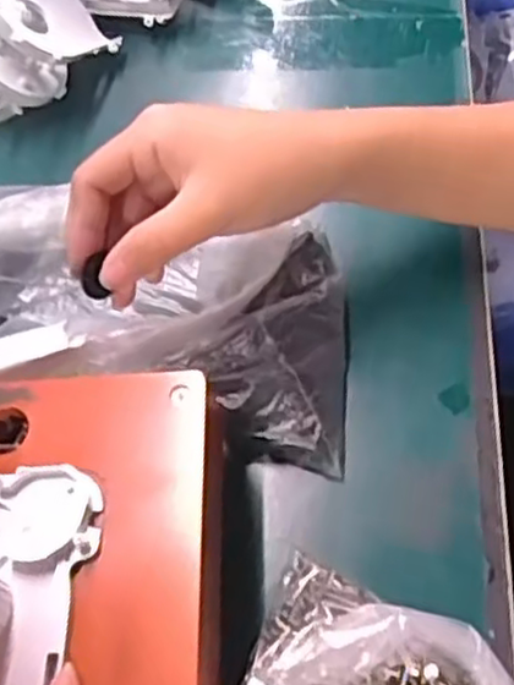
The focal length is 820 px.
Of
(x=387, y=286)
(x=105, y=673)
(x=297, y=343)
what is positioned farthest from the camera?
(x=387, y=286)

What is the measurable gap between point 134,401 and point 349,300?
0.137 meters

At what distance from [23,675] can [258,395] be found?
135 mm

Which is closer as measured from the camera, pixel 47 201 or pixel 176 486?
pixel 176 486

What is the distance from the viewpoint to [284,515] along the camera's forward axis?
383 mm

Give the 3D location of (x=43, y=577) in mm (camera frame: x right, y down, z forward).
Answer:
(-72, 78, 301)

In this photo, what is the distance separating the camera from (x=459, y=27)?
47.5 cm

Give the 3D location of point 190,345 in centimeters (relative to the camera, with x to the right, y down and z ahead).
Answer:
(-2.9, 0.0, 36.9)

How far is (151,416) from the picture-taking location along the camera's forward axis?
325mm

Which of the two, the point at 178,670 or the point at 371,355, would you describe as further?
the point at 371,355

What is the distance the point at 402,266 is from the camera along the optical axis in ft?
1.375

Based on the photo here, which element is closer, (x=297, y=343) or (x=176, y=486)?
(x=176, y=486)

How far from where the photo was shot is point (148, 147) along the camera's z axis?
32.4 cm

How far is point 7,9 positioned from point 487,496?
34.6cm

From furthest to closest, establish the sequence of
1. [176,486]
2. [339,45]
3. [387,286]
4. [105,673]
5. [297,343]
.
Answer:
[339,45], [387,286], [297,343], [176,486], [105,673]

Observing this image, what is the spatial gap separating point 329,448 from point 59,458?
115 mm

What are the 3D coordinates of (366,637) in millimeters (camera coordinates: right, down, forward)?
(40, 104, 308)

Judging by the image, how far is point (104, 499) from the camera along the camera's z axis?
31.1 centimetres

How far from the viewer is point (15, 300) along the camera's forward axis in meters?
0.426

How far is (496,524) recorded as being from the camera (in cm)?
35.9

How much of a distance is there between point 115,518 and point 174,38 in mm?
315

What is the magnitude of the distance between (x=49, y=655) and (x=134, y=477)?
62 mm

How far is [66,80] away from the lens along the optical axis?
479mm
